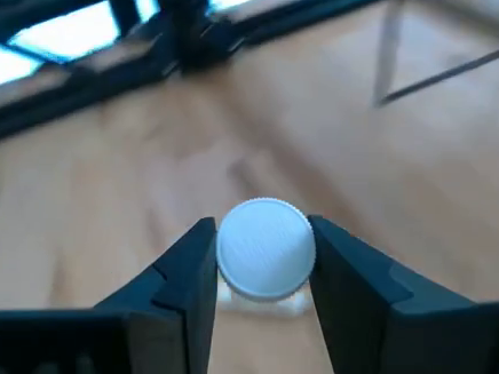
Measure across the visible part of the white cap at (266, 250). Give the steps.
True span ≈ 2.6 cm
Edge pixels: (266, 198), (266, 301)
Span in the image = 301 - 198 = 103 px
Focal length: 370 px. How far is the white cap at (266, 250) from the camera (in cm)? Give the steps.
Distance = focal length × true span / span in the image = 370 × 2.6 / 103 = 9.3 cm
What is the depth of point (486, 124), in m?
0.388
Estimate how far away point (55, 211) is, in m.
0.417
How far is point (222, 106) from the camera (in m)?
0.496
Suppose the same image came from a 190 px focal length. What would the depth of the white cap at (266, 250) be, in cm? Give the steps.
Distance = focal length × true span / span in the image = 190 × 2.6 / 103 = 4.8 cm
